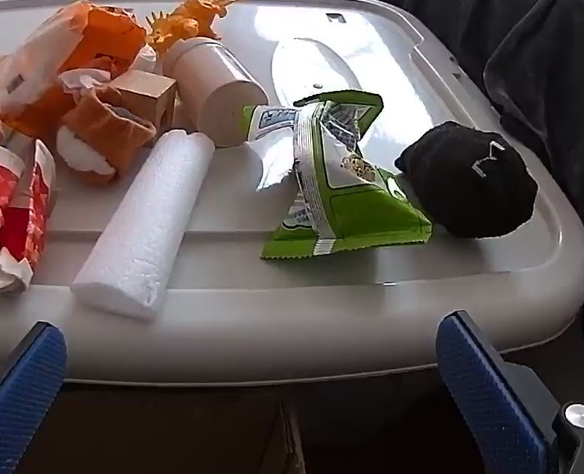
The distance from the camera to the spot at pixel [533, 82] is 30.8 centimeters.
Between the spot at pixel [488, 231] and the spot at pixel [543, 131], the one more in the foreground is the spot at pixel [488, 231].
The spot at pixel [424, 17] has a depth from the camera of 47.9 centimeters.
The photo places the spot at pixel [399, 274] at a depth of 22.0 centimeters.
The spot at pixel [186, 308] appears at a camera distance of 18.5 centimeters.
